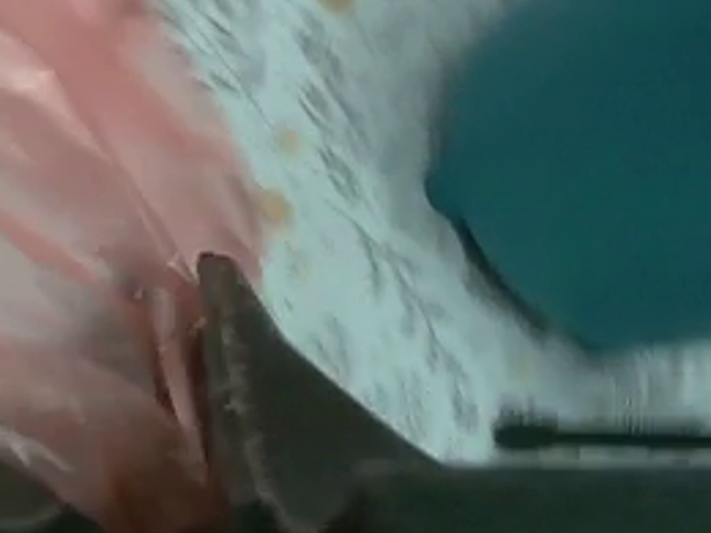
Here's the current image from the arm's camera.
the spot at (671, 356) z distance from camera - 65.2 cm
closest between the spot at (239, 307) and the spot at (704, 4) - the spot at (239, 307)
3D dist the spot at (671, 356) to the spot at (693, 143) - 23.1 cm
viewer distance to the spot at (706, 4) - 42.5 cm
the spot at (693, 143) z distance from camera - 44.8 cm
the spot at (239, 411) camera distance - 9.2 cm
